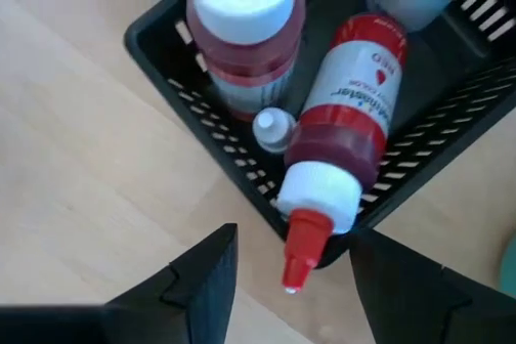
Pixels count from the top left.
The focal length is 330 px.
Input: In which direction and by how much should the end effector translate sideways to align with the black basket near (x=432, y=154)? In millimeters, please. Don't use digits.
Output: Fifty-one millimetres right
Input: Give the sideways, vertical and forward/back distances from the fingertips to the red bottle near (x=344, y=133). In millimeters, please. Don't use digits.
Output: Seventeen millimetres right; thirty-one millimetres up; nineteen millimetres forward
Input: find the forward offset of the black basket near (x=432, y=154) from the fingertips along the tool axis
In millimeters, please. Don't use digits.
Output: Twenty-four millimetres
